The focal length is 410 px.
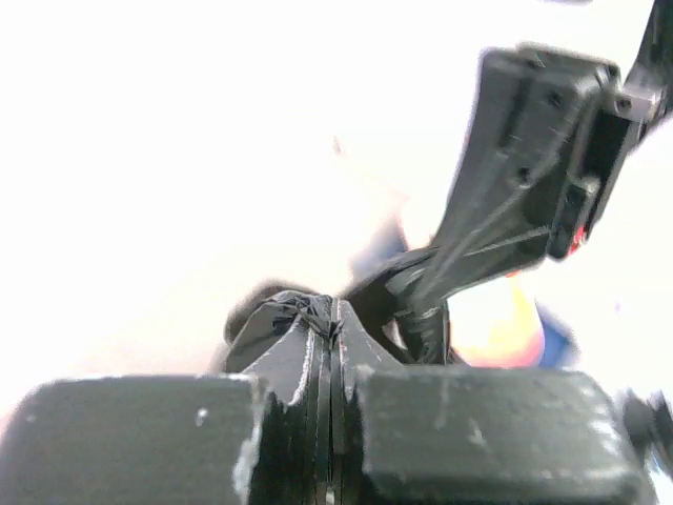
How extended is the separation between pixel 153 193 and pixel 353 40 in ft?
1.610

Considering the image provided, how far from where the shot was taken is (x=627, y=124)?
0.158 meters

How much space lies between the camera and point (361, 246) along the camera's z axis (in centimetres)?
75.7

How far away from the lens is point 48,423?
31mm

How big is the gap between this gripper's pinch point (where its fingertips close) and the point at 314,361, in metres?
0.063

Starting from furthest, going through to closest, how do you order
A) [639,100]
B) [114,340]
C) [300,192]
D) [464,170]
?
1. [300,192]
2. [114,340]
3. [464,170]
4. [639,100]

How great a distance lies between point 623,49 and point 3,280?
0.879 metres

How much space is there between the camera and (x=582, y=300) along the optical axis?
2.556 feet

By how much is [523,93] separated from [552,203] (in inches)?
2.10

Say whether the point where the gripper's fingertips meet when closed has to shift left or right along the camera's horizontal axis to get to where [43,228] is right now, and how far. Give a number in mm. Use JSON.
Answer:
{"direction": "left", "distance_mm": 346}

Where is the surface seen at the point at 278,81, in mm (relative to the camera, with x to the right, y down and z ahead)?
(-106, -309, 733)

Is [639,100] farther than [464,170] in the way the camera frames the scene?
No

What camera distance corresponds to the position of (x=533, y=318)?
27.59 inches

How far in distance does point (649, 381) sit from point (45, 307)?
94.7cm

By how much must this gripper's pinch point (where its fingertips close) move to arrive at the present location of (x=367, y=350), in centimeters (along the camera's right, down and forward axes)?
(1.0, 0.3, -5.6)

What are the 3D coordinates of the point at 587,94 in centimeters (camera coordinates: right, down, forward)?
(9.2, -5.9, 15.0)

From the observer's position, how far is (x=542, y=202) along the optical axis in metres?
0.189

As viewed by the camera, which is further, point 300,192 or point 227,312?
point 300,192

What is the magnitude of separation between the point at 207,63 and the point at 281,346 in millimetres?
579

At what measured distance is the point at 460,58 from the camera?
2.368ft

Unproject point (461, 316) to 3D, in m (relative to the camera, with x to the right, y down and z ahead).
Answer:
(0.205, 0.102, 0.686)

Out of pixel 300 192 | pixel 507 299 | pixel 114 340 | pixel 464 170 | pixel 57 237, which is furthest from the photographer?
pixel 300 192

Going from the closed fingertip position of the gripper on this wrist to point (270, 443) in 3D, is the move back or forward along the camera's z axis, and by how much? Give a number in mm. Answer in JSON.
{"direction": "back", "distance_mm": 110}

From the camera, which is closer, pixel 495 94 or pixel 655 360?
pixel 495 94

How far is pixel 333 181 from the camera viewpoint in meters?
0.845

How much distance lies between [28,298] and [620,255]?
38.44 inches

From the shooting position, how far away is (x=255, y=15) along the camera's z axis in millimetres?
596
